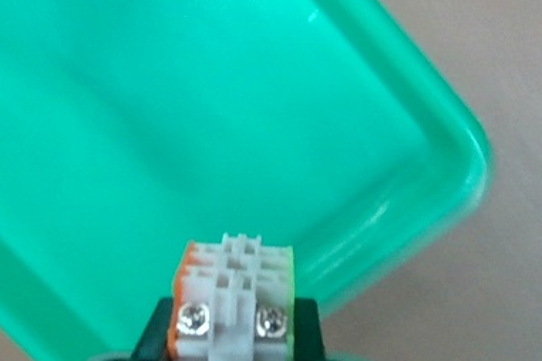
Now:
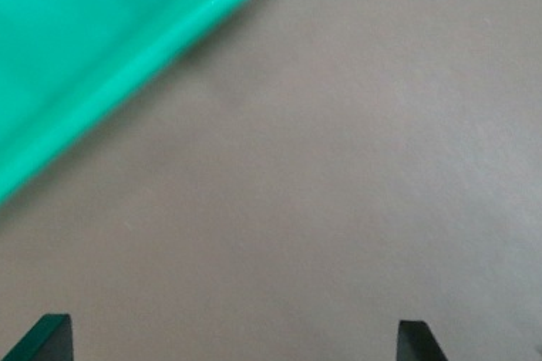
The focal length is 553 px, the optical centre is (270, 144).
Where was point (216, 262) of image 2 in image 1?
out of view
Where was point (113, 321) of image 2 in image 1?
out of view
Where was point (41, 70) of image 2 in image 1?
hidden
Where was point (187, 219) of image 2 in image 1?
out of view
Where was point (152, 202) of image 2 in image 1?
out of view
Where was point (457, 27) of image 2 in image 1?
out of view
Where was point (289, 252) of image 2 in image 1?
out of view
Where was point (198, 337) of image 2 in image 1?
out of view
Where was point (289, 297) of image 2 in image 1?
out of view
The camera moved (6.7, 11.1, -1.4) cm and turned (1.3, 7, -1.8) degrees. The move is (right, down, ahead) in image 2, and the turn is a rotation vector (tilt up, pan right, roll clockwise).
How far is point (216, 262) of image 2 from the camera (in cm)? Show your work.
Same point in image 1: out of view, so can't triangulate
Depth ≈ 32.6 cm
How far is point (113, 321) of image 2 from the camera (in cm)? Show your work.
Same point in image 1: out of view, so can't triangulate
Depth ≈ 33.7 cm
